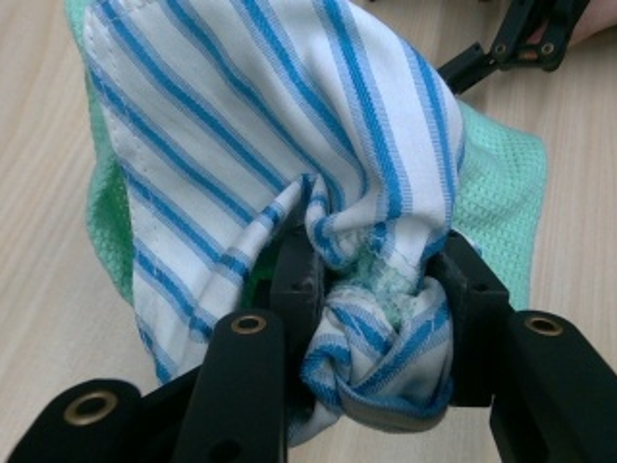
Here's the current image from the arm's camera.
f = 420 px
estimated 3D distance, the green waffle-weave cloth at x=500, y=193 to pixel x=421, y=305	2in
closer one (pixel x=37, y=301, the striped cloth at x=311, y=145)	The striped cloth at x=311, y=145
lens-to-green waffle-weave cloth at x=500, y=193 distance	4in
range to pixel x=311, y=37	3in
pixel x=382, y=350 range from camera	3in
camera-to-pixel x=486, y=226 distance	4in
